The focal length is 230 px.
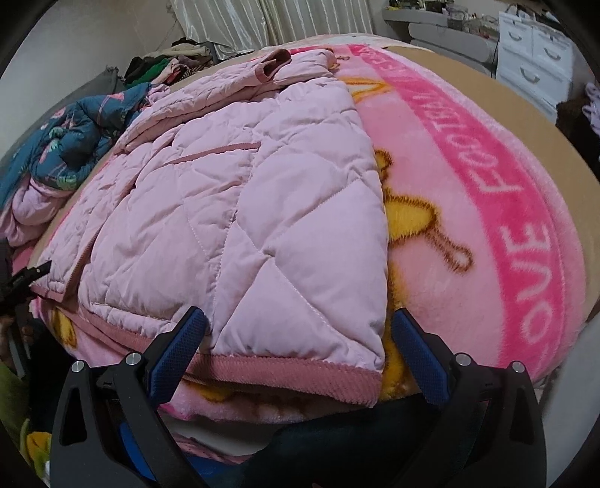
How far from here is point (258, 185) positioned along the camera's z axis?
138 millimetres

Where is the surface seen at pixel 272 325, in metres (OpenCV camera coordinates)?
(-0.010, 0.030, 0.085)

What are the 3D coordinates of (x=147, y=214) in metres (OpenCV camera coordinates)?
(-0.116, -0.025, 0.149)

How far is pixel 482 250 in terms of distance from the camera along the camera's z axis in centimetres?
10.9

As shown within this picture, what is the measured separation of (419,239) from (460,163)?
9.9 centimetres

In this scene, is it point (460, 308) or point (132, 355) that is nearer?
point (132, 355)

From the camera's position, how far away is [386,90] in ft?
0.86

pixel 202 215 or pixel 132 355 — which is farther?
pixel 202 215

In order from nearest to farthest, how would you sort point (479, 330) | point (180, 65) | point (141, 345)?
point (479, 330)
point (141, 345)
point (180, 65)

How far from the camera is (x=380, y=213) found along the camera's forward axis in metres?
0.11

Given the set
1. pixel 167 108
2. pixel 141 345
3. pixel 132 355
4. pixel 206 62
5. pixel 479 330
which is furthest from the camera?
pixel 206 62

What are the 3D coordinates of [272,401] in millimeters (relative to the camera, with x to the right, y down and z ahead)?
(-16, 97, 119)

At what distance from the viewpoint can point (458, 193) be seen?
0.14m

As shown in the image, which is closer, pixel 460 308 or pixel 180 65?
pixel 460 308

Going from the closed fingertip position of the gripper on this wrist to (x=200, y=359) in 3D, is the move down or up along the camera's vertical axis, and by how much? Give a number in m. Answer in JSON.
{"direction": "down", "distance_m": 0.020}

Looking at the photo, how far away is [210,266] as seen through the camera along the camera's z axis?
113mm

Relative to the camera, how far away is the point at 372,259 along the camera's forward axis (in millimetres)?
88

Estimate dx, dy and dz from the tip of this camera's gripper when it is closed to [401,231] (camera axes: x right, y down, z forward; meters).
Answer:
(0.062, -0.045, 0.001)

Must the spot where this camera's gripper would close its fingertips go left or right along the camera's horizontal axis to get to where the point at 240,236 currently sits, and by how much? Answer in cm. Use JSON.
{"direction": "left", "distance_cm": 3.1}

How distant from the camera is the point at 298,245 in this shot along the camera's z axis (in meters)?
0.10

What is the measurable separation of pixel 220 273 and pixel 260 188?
5.7 centimetres

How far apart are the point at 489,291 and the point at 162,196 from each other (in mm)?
238

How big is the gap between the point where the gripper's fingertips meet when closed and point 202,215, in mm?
83

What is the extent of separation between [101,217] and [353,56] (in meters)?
0.64

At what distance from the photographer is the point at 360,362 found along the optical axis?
0.07m

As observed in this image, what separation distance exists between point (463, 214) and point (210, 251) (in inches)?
6.39

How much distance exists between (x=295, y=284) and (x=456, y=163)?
0.17 meters
